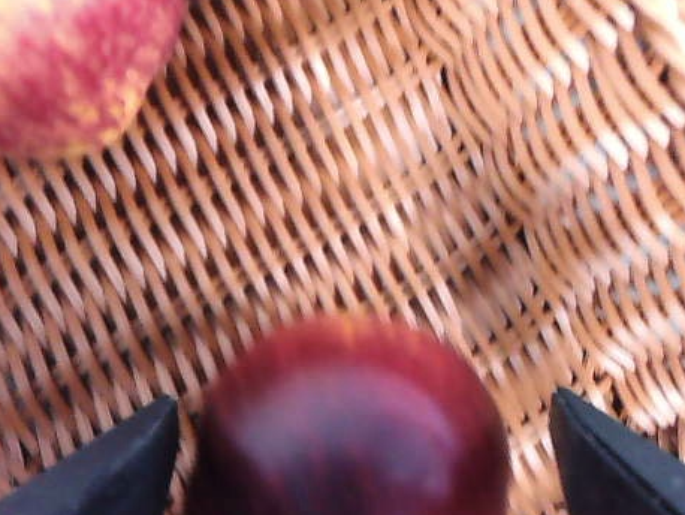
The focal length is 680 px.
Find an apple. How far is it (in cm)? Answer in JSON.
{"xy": [20, 15], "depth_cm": 10.8}
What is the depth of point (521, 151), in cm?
15.7
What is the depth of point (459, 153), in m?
0.170
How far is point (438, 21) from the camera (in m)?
0.164
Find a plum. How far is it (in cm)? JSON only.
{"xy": [344, 466], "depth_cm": 10.6}
